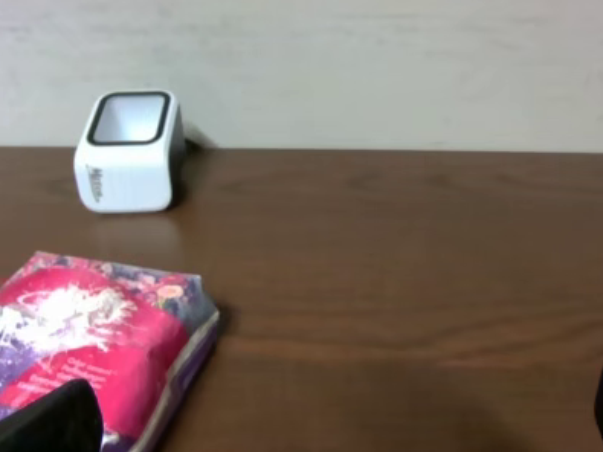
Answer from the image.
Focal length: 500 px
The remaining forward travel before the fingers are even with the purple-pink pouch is 145 mm.
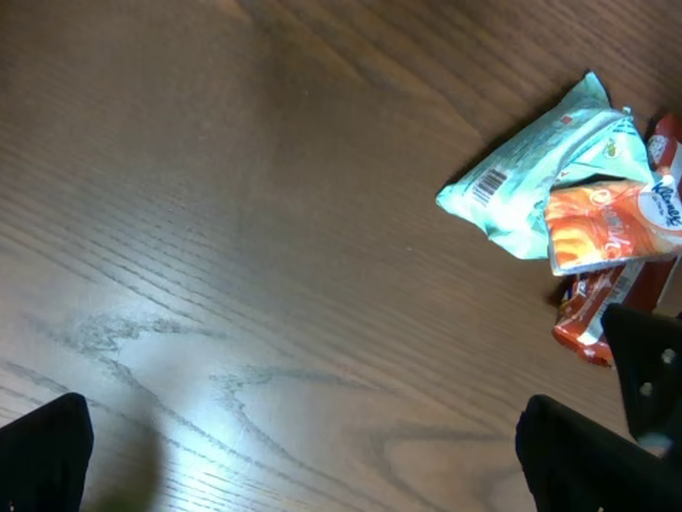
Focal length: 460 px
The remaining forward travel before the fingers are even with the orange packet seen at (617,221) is 183 mm.
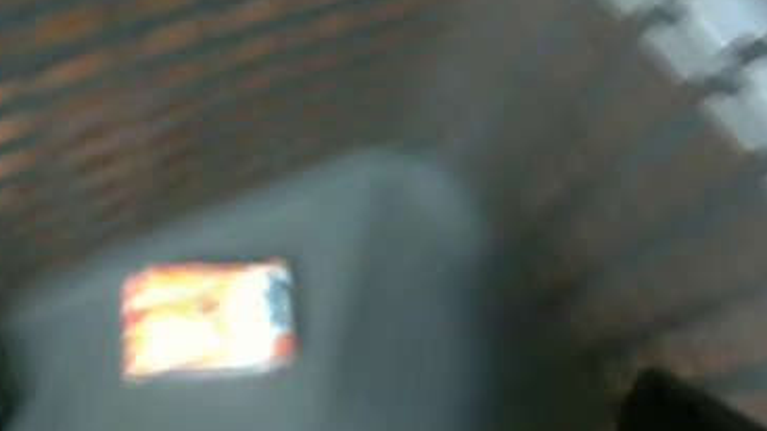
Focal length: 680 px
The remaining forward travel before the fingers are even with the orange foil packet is 202 mm.
